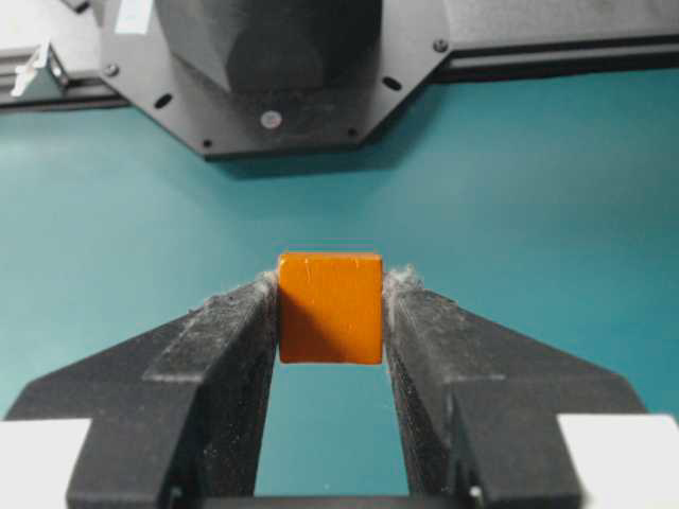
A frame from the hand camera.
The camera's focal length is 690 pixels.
From this vantage point, how far off is the small orange block seen at (330,306)? Answer in a sentence.
Answer:
The camera is 6.2 inches from the small orange block seen at (330,306).
Depth of the point at (46,111) from the viewer? Tell me briefly.
Answer:
Depth: 15.8 inches.
How far back from the lens is the point at (131,73)? Tell me briefly.
Answer:
15.1 inches, roughly.
How far is the point at (377,90) from where the picture was taken? Answer in a sentence.
Answer:
The camera is 14.7 inches from the point at (377,90).
I'd like to know the distance between the point at (131,73) and the small orange block seen at (330,306). Tell me briefly.
Answer:
10.9 inches
From the camera, how far is the point at (430,177)? Answer in a sentence.
Answer:
The depth is 14.9 inches.
From where this photo was taken, how far away is the point at (582,292)? Tell me briefly.
Answer:
Approximately 13.8 inches.
In three-dimensional space, how far apart are the point at (328,422) and the point at (276,418)? Tell me briefly.
Answer:
~1.0 inches
